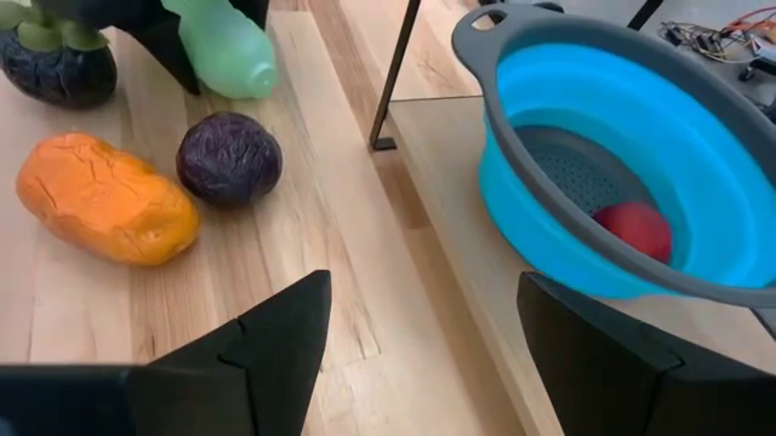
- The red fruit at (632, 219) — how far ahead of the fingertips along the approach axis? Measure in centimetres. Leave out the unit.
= 11.4
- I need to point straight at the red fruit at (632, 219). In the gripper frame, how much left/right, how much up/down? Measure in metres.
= right: 0.129, down: 0.023
